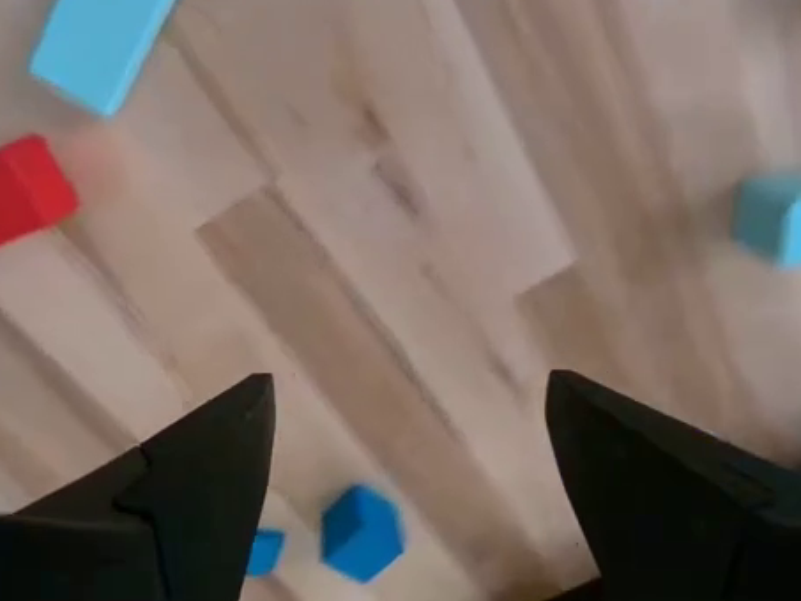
Query: Let me know the depth of the blue block at (361, 527). Roughly is fine.
Result: 282 mm
Query: Determine whether the blue block at (361, 527) is narrower than 30 mm.
Result: no
Query: From where this photo was taken, how far away is the small red bar? Roughly is fine.
Result: 193 mm
